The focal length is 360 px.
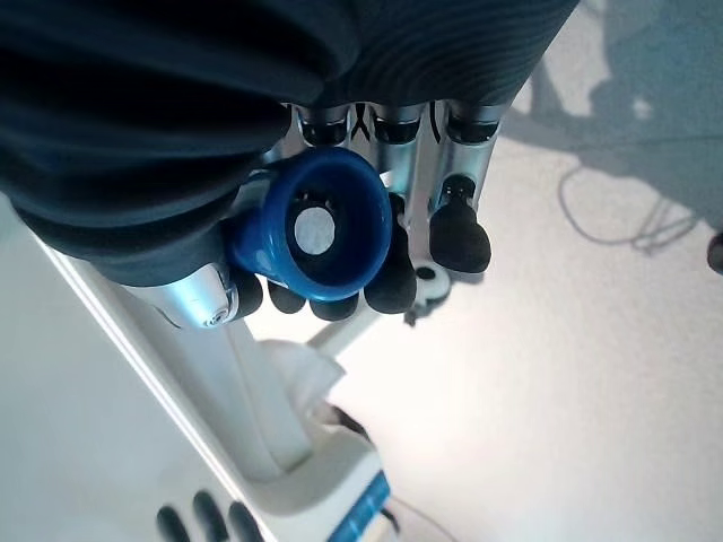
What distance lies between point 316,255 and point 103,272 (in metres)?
0.045

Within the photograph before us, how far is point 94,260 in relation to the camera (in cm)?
6.3

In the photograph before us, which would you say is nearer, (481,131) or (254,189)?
(254,189)

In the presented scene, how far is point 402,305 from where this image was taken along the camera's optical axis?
0.118 metres

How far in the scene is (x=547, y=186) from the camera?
1.619ft

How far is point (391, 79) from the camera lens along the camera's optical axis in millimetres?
83

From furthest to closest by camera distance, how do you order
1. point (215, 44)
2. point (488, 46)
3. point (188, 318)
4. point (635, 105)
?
point (635, 105), point (188, 318), point (488, 46), point (215, 44)

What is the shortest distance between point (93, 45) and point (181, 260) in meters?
0.044

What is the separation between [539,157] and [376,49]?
500 millimetres

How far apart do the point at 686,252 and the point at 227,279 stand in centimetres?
58.0

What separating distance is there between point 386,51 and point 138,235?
0.061m

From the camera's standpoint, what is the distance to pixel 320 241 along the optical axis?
8.7 cm

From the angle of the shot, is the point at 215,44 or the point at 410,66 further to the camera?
the point at 410,66

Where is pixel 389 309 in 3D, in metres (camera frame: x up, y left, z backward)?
(-0.007, -0.015, -0.118)

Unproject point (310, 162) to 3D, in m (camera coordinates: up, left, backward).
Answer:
(0.027, 0.008, -0.078)

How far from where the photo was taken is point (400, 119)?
131 mm

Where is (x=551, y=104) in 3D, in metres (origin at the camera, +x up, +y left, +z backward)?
(0.233, -0.262, -0.453)

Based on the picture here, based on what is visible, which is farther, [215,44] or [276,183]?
[276,183]

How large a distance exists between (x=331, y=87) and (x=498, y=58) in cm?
3.7

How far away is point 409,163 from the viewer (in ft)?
0.484

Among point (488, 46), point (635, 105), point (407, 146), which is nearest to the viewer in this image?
point (488, 46)

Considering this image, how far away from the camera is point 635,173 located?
1.441 ft

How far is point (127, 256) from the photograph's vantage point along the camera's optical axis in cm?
6.2
